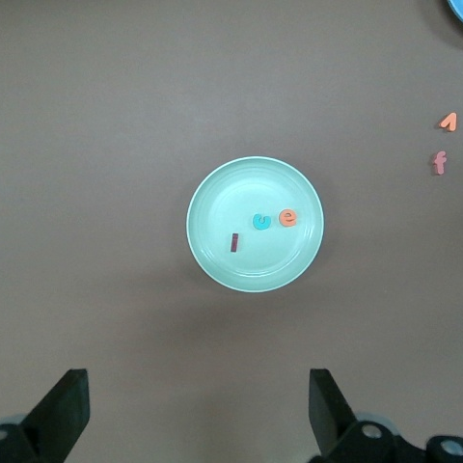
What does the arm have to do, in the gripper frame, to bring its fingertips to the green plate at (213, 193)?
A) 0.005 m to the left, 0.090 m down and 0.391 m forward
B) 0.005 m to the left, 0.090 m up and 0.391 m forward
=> B
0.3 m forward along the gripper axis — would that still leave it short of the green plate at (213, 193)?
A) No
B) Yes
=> B
